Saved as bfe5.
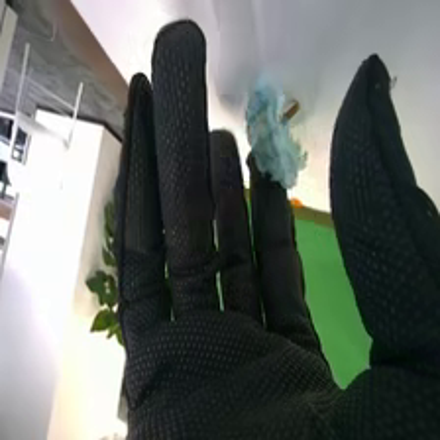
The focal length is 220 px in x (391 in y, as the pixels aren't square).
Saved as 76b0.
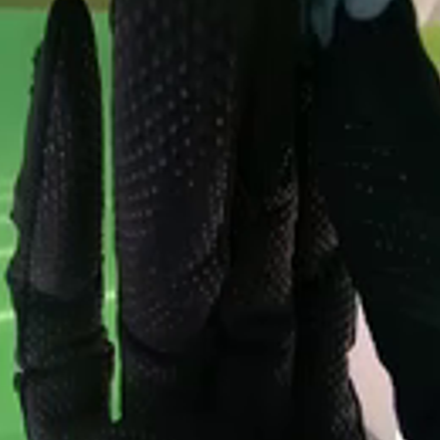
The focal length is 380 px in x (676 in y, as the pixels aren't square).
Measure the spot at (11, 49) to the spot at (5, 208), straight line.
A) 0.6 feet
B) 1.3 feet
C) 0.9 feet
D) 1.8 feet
C) 0.9 feet
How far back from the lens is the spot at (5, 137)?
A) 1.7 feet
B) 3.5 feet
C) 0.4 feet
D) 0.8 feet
B) 3.5 feet
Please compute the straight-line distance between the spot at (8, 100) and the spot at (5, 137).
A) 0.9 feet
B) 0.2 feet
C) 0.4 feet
B) 0.2 feet
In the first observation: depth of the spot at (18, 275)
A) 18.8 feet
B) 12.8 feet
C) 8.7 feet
C) 8.7 feet
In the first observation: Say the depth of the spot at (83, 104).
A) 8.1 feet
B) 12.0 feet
A) 8.1 feet
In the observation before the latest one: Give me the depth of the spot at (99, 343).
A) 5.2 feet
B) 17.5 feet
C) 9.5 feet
C) 9.5 feet
